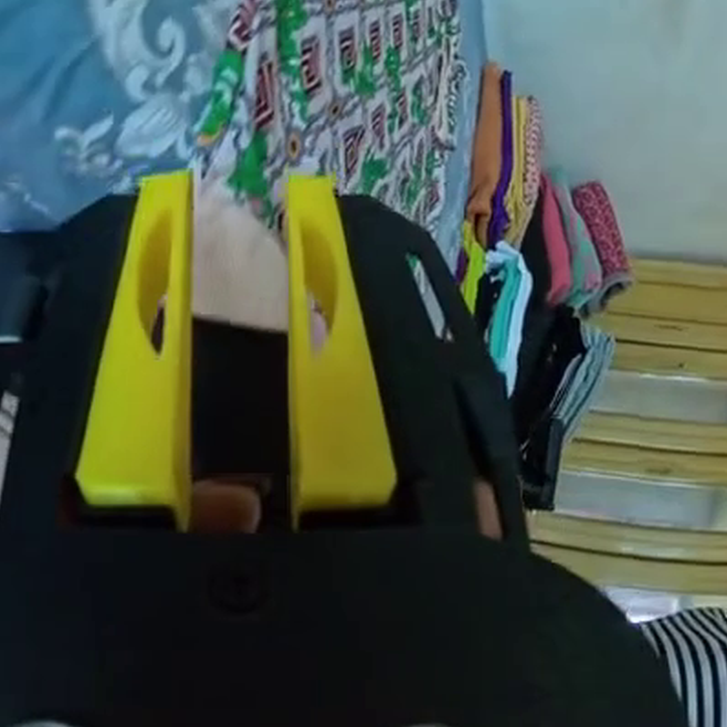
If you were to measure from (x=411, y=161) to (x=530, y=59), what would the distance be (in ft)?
3.752

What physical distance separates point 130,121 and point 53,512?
266mm

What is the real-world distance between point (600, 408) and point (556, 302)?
0.786 m

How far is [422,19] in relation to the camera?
0.768 meters

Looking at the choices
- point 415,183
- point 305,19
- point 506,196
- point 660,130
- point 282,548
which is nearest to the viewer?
point 282,548

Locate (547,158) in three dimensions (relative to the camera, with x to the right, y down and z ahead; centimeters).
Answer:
(82.3, -81.6, 205.2)

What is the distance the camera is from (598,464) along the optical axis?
2435 millimetres

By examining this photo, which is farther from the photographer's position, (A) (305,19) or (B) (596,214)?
(B) (596,214)

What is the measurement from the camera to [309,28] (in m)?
0.396

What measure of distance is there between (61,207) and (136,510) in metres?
0.331

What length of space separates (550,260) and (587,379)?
46.4 cm

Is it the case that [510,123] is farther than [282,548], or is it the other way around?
[510,123]

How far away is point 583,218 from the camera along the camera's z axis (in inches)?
78.46

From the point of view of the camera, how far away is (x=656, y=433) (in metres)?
2.393

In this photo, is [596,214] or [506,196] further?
[596,214]

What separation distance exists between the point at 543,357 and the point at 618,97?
972mm

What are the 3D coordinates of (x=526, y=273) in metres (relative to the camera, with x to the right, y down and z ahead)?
(0.467, -0.231, 1.434)

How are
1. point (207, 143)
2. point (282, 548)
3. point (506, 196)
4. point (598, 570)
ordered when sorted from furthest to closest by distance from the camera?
point (598, 570)
point (506, 196)
point (207, 143)
point (282, 548)

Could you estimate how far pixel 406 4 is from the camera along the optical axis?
678mm

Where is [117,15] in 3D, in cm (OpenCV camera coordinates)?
(-12.4, -17.7, 20.1)

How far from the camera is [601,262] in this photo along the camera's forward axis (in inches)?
75.28

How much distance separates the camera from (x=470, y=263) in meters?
1.420

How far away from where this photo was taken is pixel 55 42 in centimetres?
18.8
